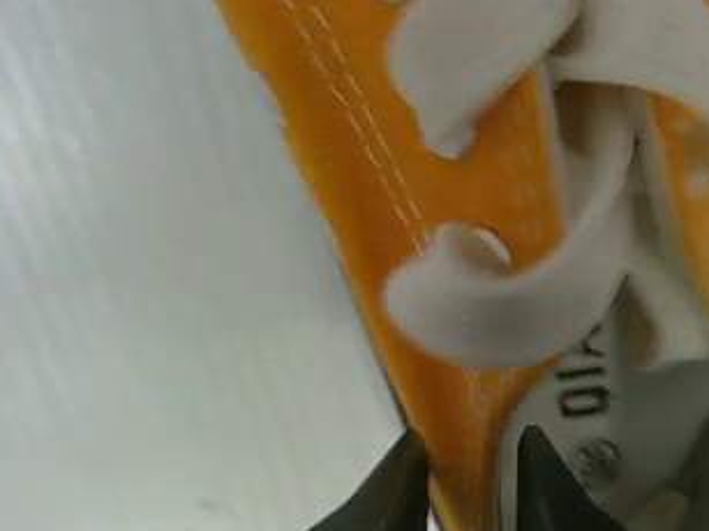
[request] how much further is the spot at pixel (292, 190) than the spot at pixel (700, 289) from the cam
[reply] Close to 5.0 centimetres.
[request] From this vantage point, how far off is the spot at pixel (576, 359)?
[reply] About 12.0 centimetres.
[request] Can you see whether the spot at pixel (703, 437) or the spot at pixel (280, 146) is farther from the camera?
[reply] I think the spot at pixel (280, 146).
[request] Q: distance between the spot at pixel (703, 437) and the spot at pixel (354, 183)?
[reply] Around 6.2 centimetres, point to point.
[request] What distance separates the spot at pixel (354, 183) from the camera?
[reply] That's 11.0 centimetres.
